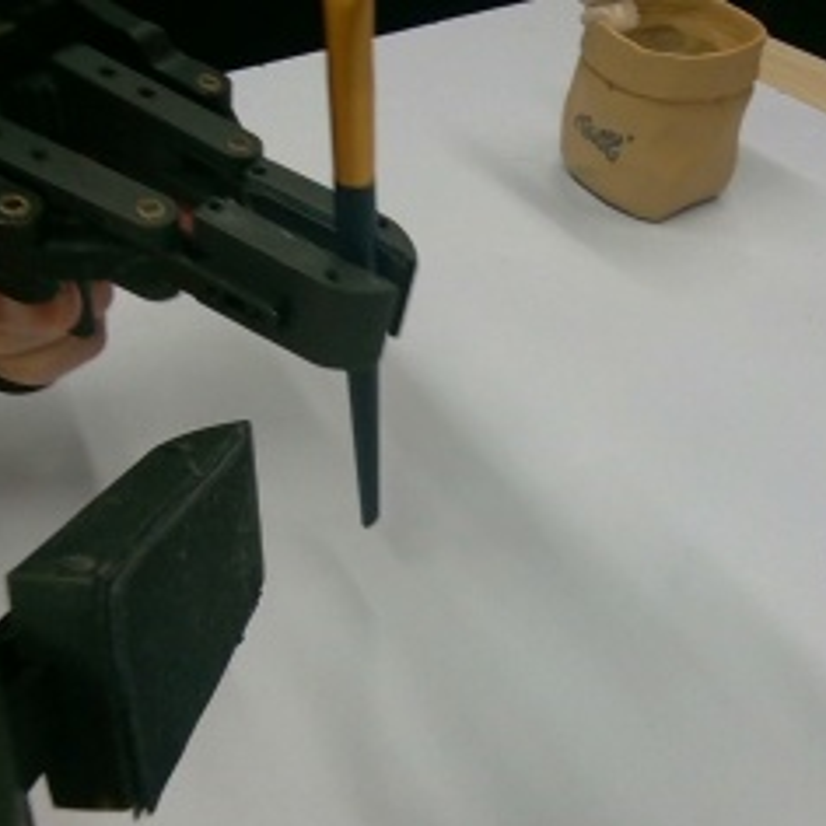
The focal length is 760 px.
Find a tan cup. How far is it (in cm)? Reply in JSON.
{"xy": [663, 75], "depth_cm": 30.0}
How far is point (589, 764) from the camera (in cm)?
18.8
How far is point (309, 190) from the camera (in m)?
0.161
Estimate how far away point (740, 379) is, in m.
0.279
